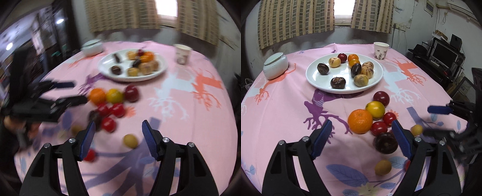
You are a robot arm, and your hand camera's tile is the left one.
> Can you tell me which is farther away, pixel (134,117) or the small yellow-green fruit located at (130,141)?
Pixel (134,117) is farther.
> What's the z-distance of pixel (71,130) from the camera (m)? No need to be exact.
About 0.19 m.
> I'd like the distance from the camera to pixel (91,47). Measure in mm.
Pixel (91,47) sits about 463 mm away.
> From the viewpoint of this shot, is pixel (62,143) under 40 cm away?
yep
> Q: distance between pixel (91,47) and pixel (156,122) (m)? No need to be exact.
It's about 0.51 m.
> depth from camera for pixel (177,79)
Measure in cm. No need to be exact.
About 25 cm from the camera.
